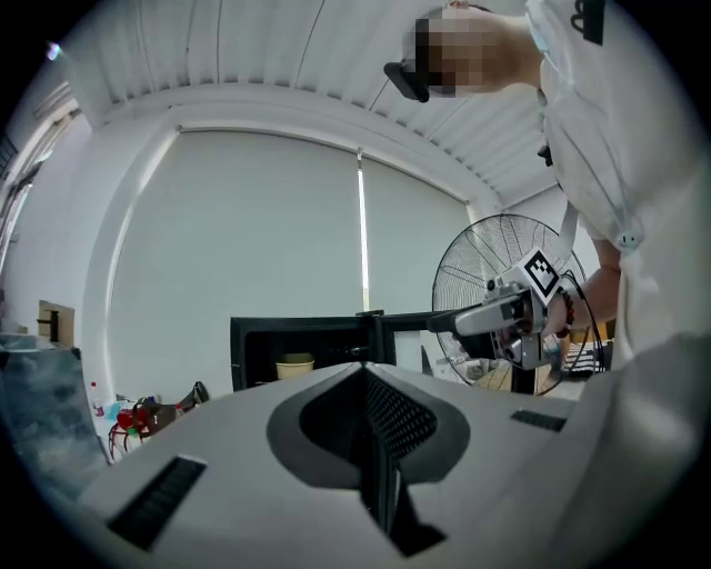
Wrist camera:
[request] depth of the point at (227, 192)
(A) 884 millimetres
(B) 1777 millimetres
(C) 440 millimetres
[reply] A
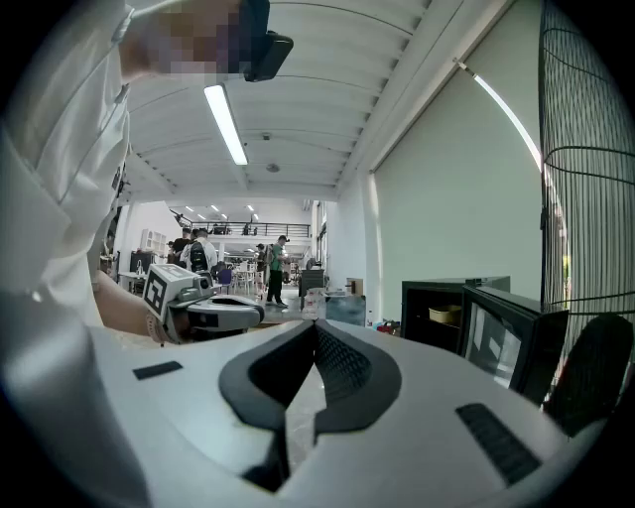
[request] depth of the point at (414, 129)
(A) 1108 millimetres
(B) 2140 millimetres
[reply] A
